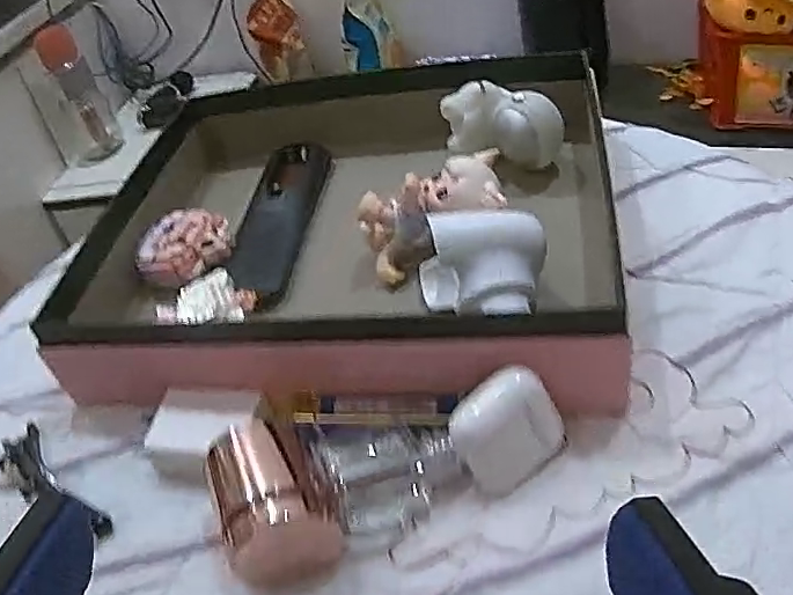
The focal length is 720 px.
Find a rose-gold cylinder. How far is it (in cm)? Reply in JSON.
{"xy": [284, 536], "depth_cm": 24.8}
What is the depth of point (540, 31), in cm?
101.4
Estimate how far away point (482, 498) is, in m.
0.272
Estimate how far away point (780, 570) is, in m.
0.211
